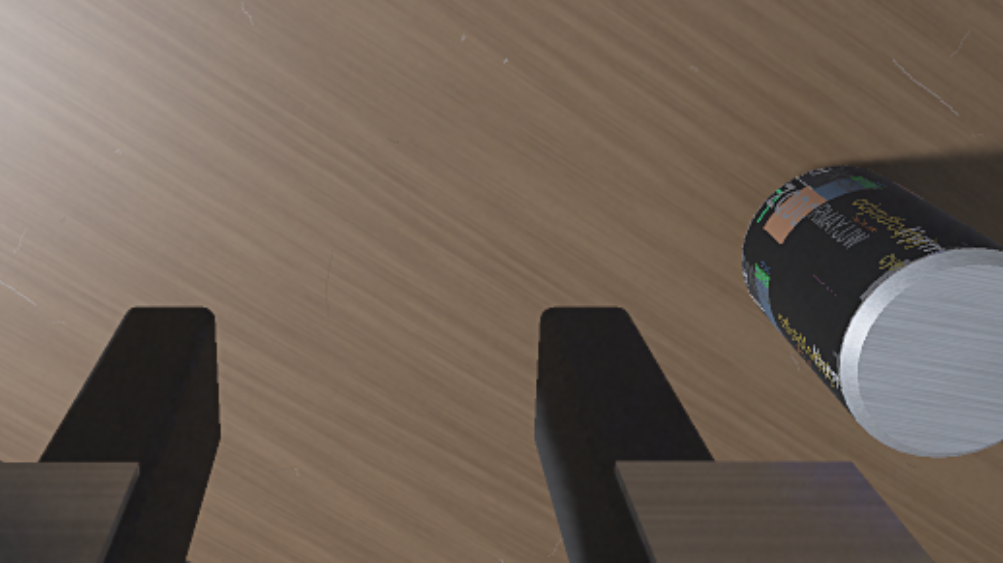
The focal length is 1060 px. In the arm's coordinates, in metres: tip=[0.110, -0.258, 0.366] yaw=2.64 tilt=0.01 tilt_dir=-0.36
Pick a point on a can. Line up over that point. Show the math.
Can: at (887, 306)
Where the gripper would land: (388, 45)
Gap right in the picture: about 0.158 m
Gap up in the picture: about -0.065 m
Picture right, in the arm's axes = (cos(yaw), sin(yaw)) = (cos(2.64), sin(2.64)) = (-0.877, 0.481)
Picture up, in the arm's axes = (-sin(yaw), cos(yaw)) = (-0.481, -0.877)
Move = gap right * picture right + gap up * picture up = 0.158 * (-0.877, 0.481) + (-0.065) * (-0.481, -0.877) = (-0.107, 0.133) m
New position = tip + move = (0.110, -0.258) + (-0.107, 0.133) = (0.003, -0.125) m
Distance to move = sqrt((-0.107)^2 + 0.133^2) = 0.171 m
Lined up already (within 0.02 m)? 0.171 >= 0.02, so no
